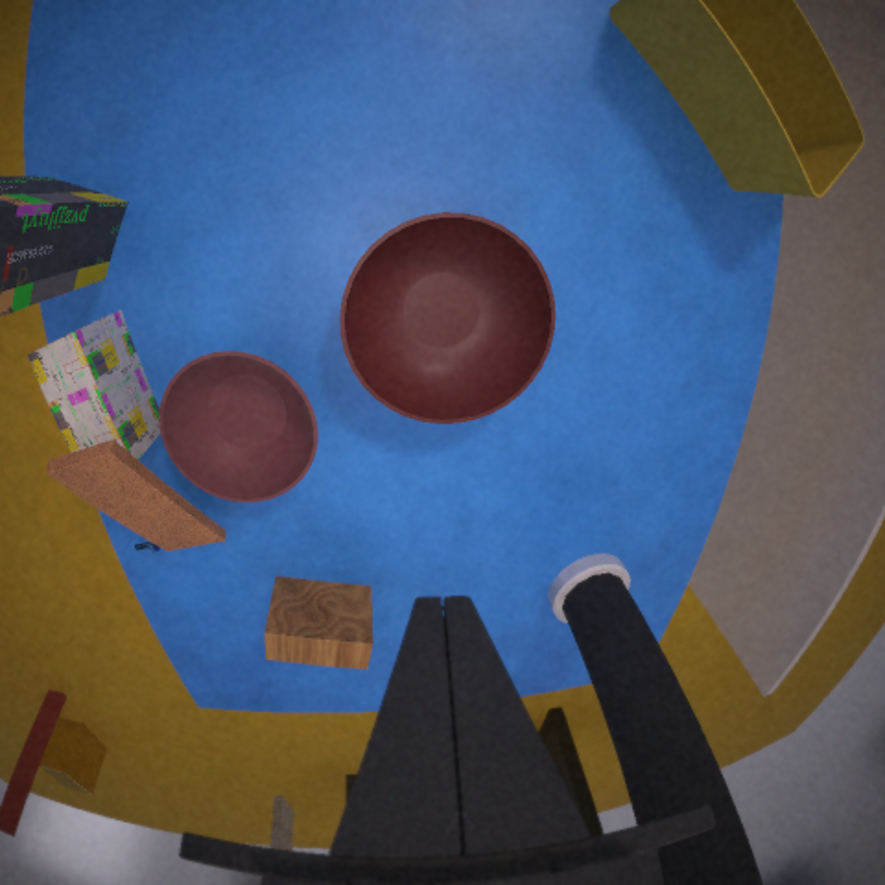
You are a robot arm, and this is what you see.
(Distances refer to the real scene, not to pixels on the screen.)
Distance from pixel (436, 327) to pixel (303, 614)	10.4 inches
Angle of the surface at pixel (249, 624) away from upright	90 deg
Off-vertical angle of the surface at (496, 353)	47 deg
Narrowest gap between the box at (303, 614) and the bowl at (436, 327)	7.7 inches
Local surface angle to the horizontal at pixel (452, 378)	43 deg
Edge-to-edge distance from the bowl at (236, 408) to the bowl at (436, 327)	1.4 inches
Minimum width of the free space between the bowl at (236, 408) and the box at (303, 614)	4.4 inches
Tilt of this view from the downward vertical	28 deg
